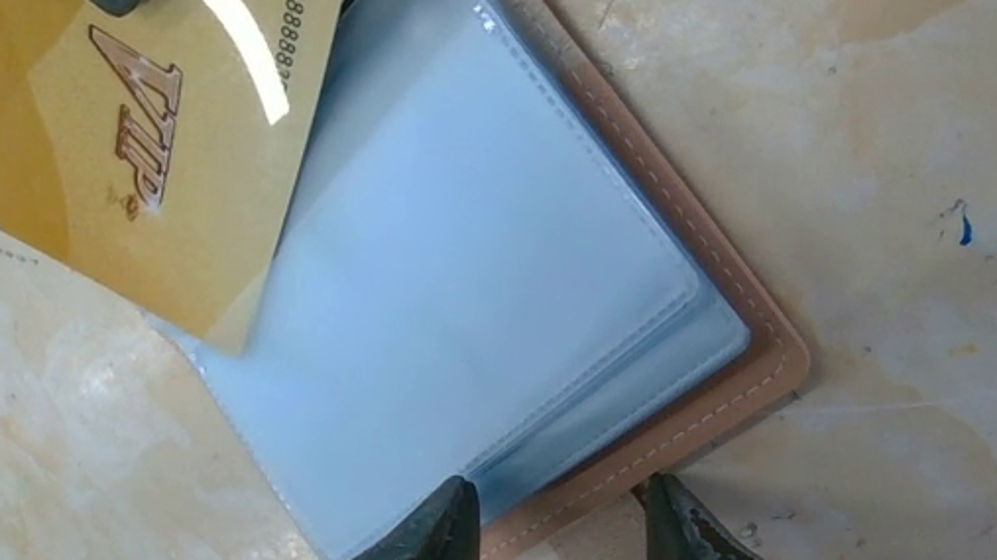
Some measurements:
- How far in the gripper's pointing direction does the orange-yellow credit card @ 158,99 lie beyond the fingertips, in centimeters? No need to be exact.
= 4
